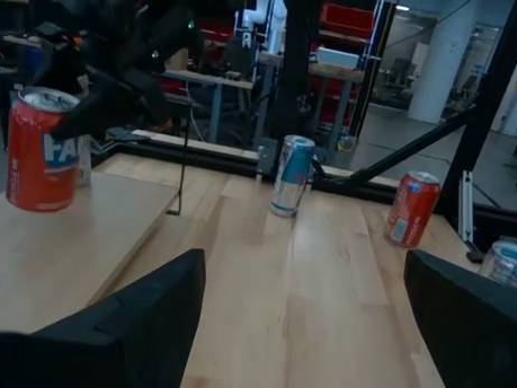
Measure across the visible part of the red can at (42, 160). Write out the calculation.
True span: about 12.6 cm
Edges: (40, 211), (46, 88)
Span in pixels = sqrt((46 - 40)^2 + (211 - 88)^2) = 123 px
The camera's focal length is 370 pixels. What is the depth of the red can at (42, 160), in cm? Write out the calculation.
Distance from the camera = focal length * true span / span in pixels = 370 * 12.6 / 123 = 37.9 cm
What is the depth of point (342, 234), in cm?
63.8
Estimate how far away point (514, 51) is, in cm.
67.5
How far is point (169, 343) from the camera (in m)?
0.077
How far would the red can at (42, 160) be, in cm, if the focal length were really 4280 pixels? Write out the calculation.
Distance from the camera = focal length * true span / span in pixels = 4280 * 12.6 / 123 = 438.4 cm
